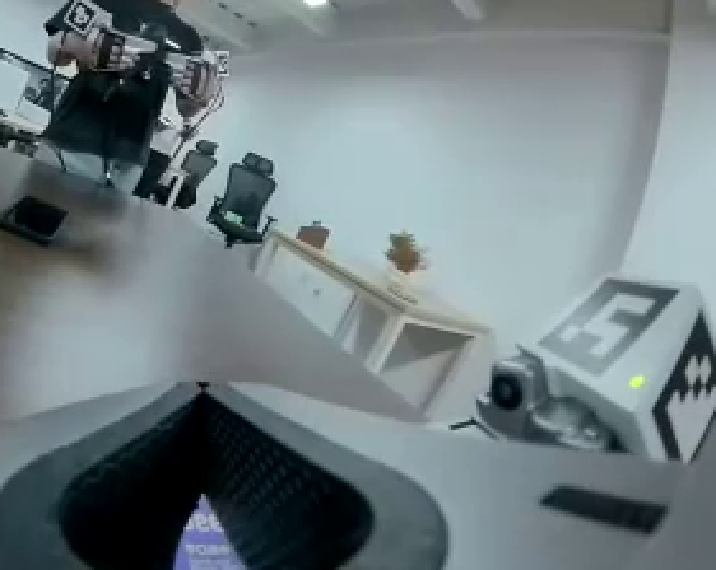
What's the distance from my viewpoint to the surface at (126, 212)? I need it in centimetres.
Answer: 70
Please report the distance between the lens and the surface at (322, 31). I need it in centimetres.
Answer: 334
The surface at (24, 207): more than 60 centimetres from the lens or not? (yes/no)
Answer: No
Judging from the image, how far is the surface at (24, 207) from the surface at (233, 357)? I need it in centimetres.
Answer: 36
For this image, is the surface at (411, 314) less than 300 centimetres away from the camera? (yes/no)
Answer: Yes
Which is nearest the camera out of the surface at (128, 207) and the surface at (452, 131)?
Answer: surface at (128, 207)
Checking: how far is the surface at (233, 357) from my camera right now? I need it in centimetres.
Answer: 40
